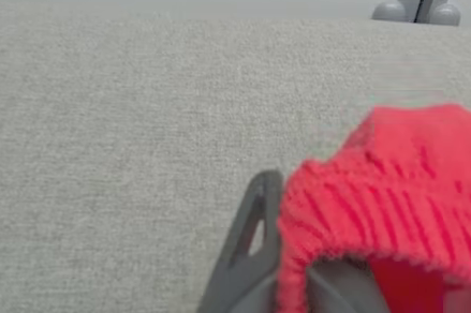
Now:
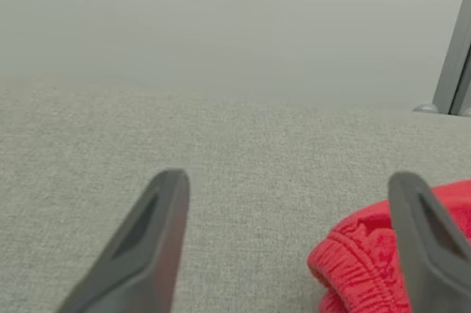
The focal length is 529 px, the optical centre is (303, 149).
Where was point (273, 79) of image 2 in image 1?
out of view
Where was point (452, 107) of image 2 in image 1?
[421, 5]
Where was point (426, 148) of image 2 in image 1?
[366, 82]
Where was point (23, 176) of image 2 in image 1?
out of view
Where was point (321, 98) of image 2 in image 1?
out of view
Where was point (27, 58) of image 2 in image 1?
out of view
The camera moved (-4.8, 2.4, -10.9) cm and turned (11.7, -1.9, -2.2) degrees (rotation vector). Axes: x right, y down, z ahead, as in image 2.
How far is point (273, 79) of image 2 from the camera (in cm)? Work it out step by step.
Match in image 1: out of view, so can't triangulate
Depth by eye ~ 74.3 cm
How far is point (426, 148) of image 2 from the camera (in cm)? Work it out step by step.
Match in image 1: (366, 82)
Lens distortion: small
Corrected for the turn = (366, 82) rotated by (-11.7, 1.9, 2.2) degrees = (384, 193)
Disparity in y = 193 - 148 = 45 px
Pixels from centre = 193 - 149 = 44 px
Depth = (focal length * move down - pixels from centre * move ahead) / disparity = (529 * 2.4 - 44 * (-10.9)) / 45 = (1269.6 - (-479.6)) / 45 = 1749.2 / 45 = 38.9 cm
